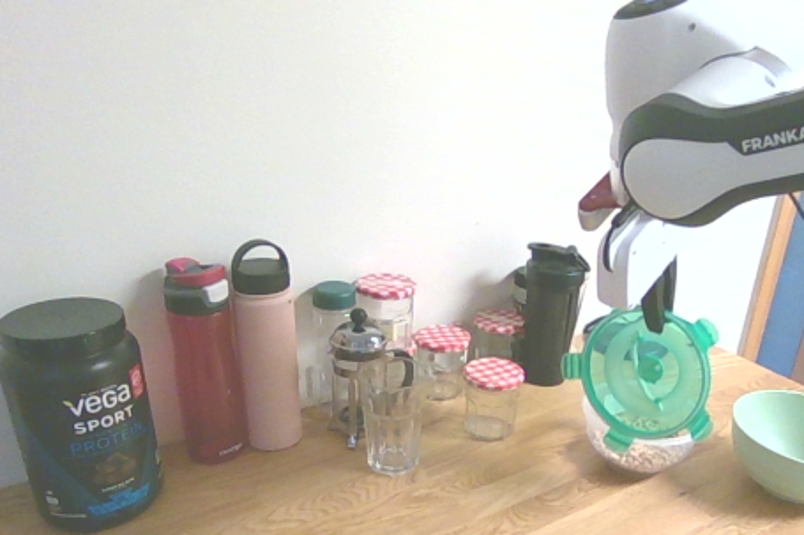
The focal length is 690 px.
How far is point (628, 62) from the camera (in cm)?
56.0
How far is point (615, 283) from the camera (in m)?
0.65
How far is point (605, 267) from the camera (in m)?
0.65
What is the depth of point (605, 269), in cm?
65.0
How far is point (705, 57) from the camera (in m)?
0.54
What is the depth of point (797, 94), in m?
0.42
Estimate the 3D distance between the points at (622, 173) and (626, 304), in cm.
16.9
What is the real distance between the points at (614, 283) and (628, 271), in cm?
2.0
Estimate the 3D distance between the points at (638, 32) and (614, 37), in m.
0.03
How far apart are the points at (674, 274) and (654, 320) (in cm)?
6.2
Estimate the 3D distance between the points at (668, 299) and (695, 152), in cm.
30.3
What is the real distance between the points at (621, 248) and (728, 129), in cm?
19.0
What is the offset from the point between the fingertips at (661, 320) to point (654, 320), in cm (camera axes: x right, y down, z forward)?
-1.0, 0.0, -0.7
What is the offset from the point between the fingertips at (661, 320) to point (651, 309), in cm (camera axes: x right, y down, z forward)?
-1.7, -1.1, -1.9
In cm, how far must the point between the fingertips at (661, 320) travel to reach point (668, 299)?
4.0
